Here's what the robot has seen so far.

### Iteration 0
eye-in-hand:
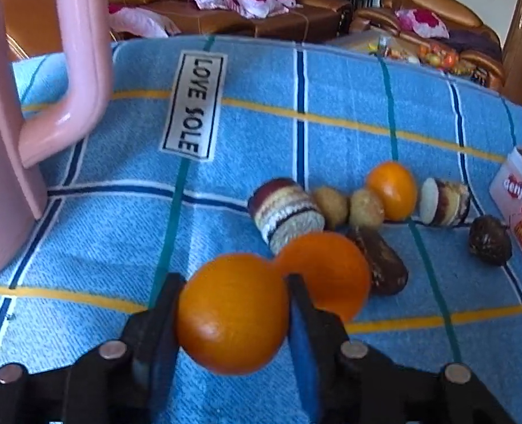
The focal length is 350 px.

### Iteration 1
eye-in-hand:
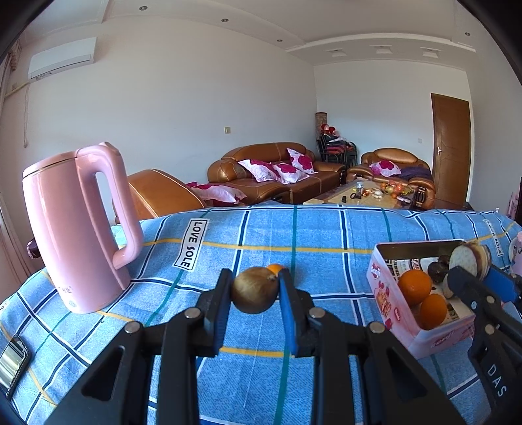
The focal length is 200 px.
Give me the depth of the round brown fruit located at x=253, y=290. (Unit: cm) 10.0 cm
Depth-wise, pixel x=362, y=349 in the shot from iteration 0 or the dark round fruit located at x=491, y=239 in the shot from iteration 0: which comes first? pixel x=362, y=349 in the shot from iteration 0
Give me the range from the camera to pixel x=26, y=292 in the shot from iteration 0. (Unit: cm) 14.6 cm
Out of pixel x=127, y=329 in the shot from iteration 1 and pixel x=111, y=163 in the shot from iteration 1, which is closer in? pixel x=127, y=329 in the shot from iteration 1
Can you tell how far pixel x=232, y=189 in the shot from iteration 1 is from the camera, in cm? 152.0 cm
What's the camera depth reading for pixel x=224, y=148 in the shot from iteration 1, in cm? 258.8 cm
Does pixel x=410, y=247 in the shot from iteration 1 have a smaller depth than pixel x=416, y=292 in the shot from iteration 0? nope
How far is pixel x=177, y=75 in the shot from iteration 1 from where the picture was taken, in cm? 185.8 cm
